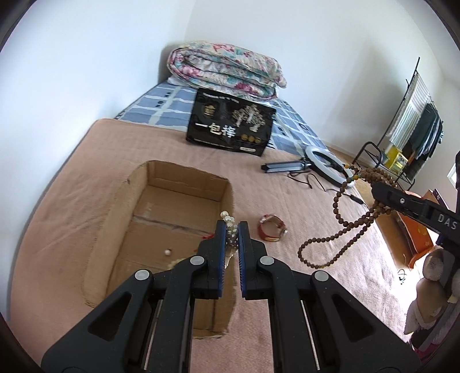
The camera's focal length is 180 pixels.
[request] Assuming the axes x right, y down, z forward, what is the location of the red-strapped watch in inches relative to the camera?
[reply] [3.4, 3.0, 13.8]
